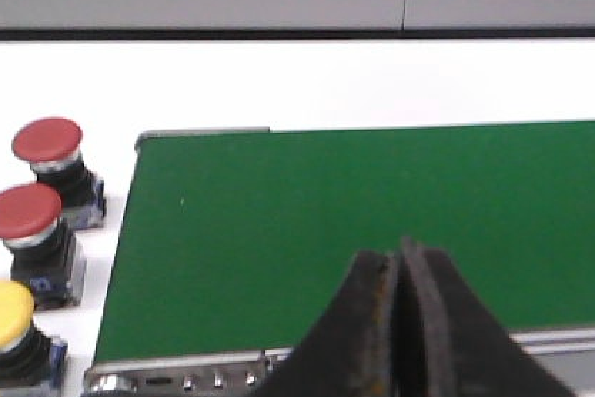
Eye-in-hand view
**Question:** Is the green conveyor belt at pixel column 480, row 217 sitting left or right of the fingertips?
**Answer:** right

**Question:** Can you tell how far the green conveyor belt at pixel column 480, row 217 is from the camera? (in cm) Number only.
**Answer:** 39.7

